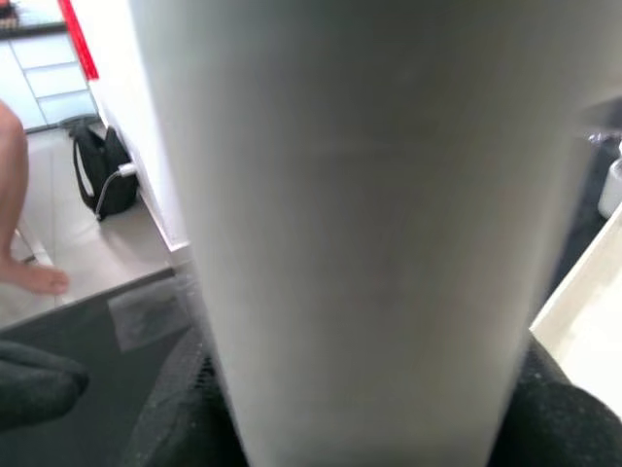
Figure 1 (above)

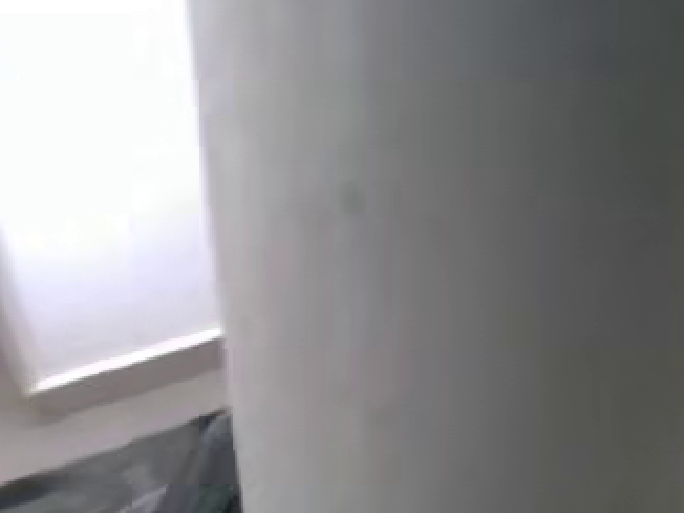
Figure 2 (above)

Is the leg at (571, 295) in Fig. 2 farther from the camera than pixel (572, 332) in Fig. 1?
no

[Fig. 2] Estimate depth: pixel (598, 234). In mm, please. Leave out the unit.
42

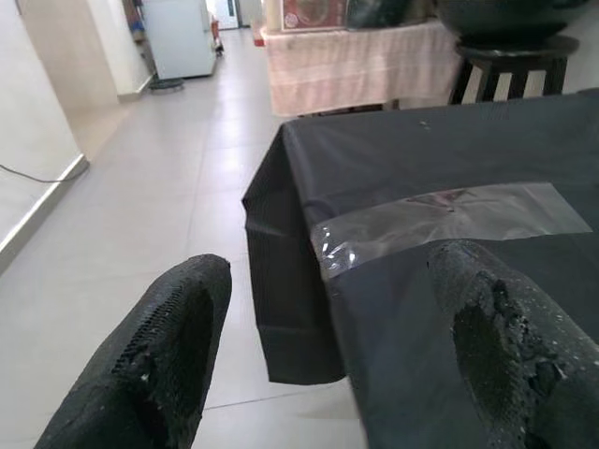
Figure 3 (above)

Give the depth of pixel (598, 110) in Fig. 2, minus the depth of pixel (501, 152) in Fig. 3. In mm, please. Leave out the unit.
-294

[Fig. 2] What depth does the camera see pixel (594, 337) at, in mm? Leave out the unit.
44

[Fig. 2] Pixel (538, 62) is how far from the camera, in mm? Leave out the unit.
40

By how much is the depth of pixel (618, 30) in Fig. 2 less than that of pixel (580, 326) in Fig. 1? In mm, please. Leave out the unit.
184

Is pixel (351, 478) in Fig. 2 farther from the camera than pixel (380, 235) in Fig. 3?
no

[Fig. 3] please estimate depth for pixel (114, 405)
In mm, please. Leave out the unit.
58

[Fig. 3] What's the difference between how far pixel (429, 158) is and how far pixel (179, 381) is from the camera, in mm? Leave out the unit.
263

